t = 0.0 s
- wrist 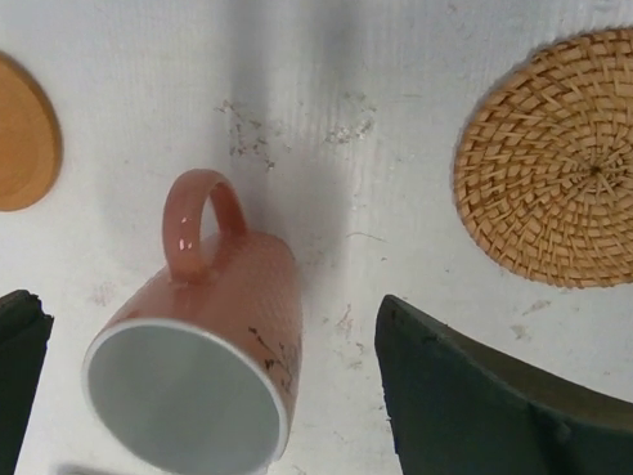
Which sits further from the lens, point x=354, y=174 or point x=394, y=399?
Point x=354, y=174 lies farther out.
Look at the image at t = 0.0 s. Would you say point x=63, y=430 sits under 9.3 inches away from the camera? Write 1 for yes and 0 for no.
0
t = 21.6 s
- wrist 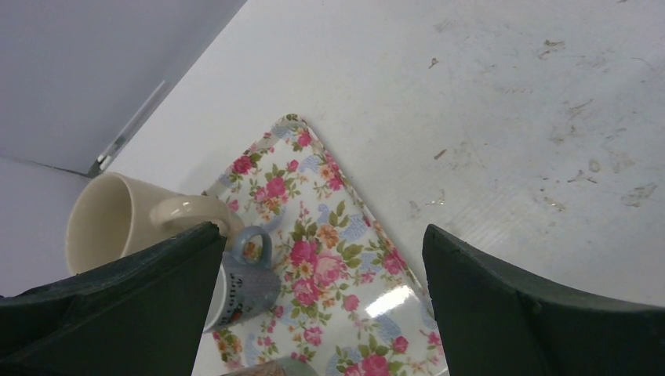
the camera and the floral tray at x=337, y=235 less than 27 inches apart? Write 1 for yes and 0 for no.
1
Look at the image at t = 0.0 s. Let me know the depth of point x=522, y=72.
The camera is 8.9 inches from point x=522, y=72.
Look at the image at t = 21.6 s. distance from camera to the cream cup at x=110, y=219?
Roughly 12.3 inches.
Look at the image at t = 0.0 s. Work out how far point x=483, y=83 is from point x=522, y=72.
It comes to 0.6 inches.
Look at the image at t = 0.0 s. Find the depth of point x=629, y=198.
I'd say 9.6 inches.
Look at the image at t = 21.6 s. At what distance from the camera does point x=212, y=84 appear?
Close to 18.1 inches.
